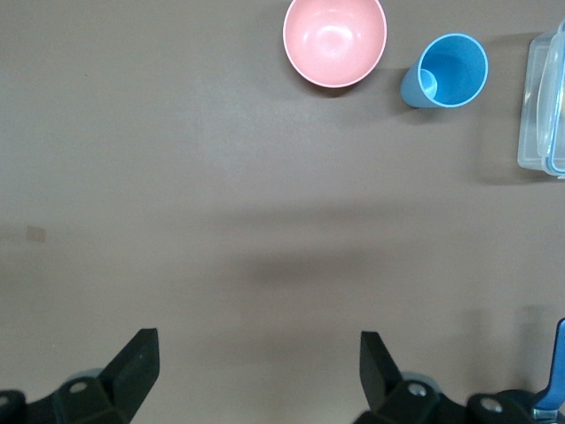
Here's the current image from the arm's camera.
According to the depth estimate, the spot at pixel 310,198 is 53.1 centimetres from the camera.
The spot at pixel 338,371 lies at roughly 57.9 centimetres from the camera.
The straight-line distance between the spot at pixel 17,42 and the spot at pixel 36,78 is 5.4 centimetres.
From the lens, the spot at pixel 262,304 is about 56.0 centimetres away.
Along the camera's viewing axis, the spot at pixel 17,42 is 49.8 centimetres out.
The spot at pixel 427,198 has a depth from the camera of 53.0 centimetres.
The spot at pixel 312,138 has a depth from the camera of 51.6 centimetres.
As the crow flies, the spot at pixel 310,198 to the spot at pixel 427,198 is 18.1 centimetres.
